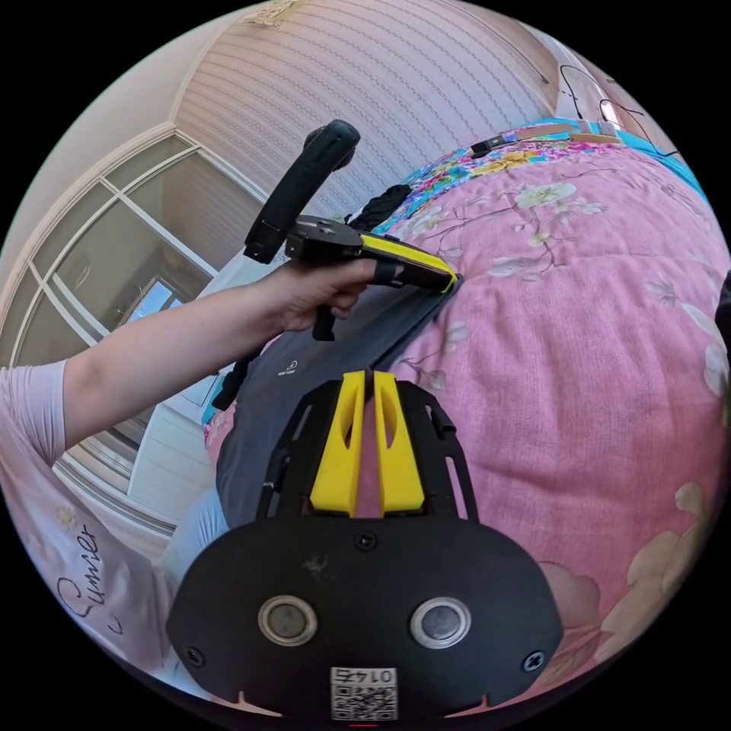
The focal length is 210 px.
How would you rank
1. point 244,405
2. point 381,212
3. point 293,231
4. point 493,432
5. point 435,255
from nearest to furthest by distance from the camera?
point 493,432 < point 293,231 < point 435,255 < point 244,405 < point 381,212

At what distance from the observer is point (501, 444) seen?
0.297 ft

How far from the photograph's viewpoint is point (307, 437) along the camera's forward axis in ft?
0.255

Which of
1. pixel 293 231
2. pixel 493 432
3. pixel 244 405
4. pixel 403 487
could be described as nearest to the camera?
pixel 403 487

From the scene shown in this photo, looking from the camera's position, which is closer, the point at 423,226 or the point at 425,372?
the point at 425,372

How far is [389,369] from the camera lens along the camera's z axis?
18.2cm

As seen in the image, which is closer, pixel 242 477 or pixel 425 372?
pixel 425 372

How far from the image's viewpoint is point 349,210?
4.382ft

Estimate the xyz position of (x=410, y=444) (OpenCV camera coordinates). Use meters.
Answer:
(0.017, 0.027, 0.075)

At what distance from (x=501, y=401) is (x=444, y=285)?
124 mm

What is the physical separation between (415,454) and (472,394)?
0.064 m

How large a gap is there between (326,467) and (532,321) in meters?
0.142

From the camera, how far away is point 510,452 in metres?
0.085

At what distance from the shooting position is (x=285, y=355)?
1.365 ft

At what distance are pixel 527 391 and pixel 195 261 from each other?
1.723 m

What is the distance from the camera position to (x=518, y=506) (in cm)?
7.0

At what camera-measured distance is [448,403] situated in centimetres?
12.1

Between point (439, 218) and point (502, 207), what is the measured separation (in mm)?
109

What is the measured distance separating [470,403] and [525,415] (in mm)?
32

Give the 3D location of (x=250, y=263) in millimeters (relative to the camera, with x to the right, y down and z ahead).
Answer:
(-826, -777, 1289)

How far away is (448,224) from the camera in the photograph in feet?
0.826

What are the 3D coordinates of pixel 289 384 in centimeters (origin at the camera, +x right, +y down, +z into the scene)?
(-12.0, 1.9, 32.4)

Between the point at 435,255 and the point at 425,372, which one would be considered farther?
the point at 435,255
